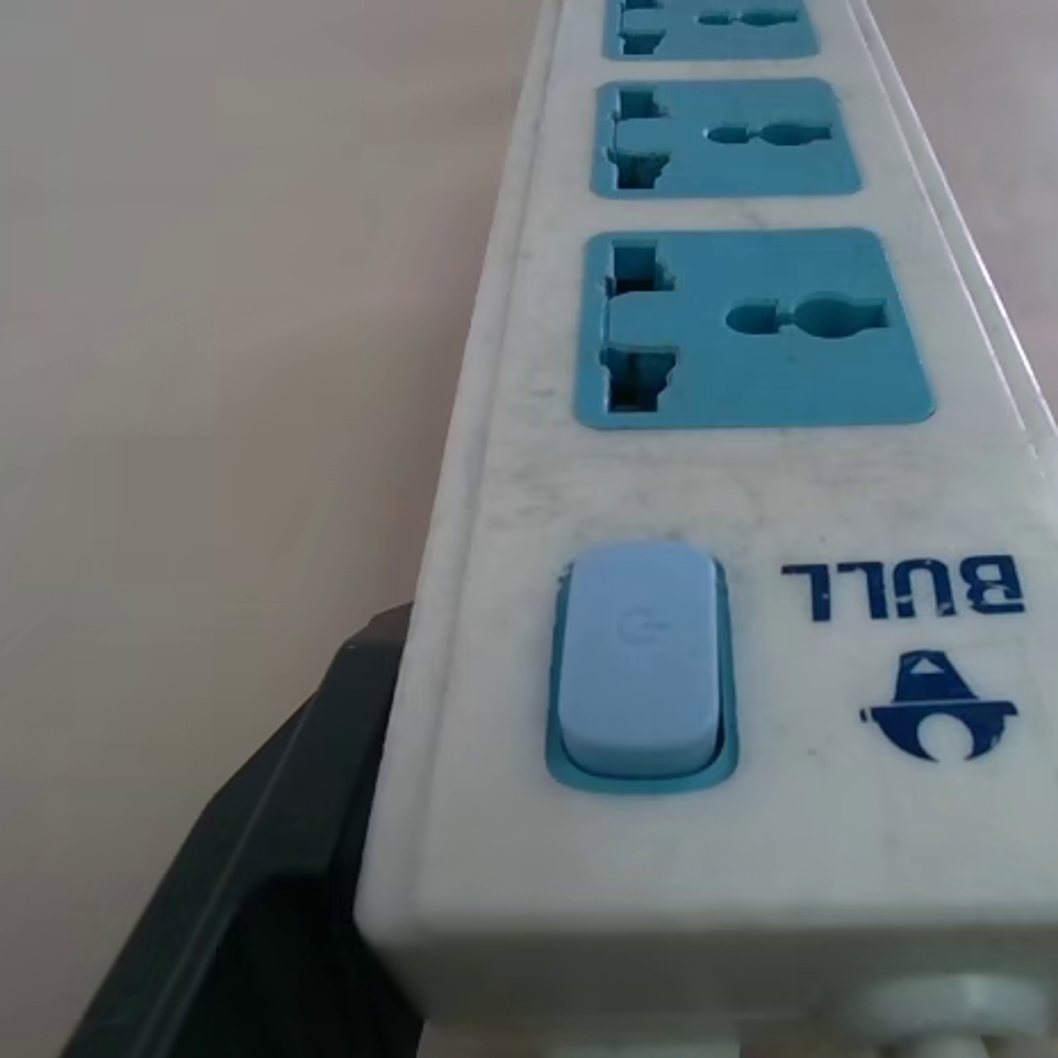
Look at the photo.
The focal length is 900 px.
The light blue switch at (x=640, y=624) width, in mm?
I'd put it at 11 millimetres.
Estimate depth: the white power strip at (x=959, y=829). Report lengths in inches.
Maybe 2.3 inches.
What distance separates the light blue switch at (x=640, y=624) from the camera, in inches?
2.5 inches or so.
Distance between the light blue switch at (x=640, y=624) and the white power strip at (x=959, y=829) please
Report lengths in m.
Roughly 0.025 metres.
